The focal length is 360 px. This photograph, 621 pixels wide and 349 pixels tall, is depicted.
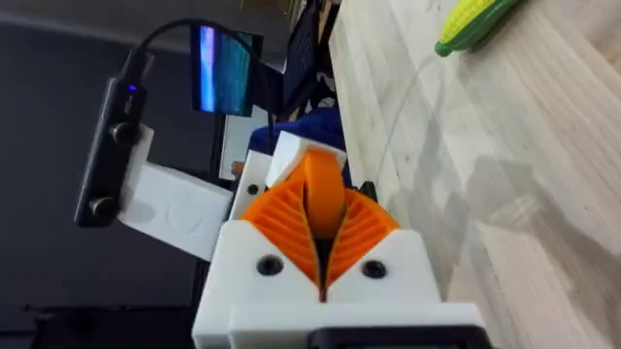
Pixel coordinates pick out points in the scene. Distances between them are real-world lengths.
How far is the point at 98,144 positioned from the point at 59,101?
259.9 centimetres

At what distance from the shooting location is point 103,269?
1939 millimetres

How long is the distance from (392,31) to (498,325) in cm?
39.4

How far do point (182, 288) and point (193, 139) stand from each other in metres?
0.95

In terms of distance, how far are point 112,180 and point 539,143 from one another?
0.32m

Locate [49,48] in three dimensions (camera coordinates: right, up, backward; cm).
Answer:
(-189.6, 86.8, -253.5)

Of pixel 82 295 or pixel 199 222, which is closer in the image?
pixel 199 222

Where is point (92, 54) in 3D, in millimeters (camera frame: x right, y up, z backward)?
(-1621, 842, -2586)

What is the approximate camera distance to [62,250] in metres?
1.94

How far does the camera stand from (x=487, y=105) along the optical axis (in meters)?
0.30

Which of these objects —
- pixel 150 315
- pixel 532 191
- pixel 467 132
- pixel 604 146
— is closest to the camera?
pixel 604 146

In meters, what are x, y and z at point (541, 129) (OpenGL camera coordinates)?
(0.155, 0.028, -0.241)

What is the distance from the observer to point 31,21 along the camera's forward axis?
2592 mm

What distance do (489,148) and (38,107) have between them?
2813mm

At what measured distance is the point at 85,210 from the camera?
280 millimetres

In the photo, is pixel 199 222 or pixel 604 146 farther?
pixel 199 222

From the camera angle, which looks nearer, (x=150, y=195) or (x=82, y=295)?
(x=150, y=195)

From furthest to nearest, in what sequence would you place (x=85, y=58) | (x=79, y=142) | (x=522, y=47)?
(x=85, y=58)
(x=79, y=142)
(x=522, y=47)

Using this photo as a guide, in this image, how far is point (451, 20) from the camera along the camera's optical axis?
0.977 feet

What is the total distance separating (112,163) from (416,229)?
29.5cm

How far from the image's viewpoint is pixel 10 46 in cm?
247.7

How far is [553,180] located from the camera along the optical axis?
8.96 inches

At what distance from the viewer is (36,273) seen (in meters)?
1.88
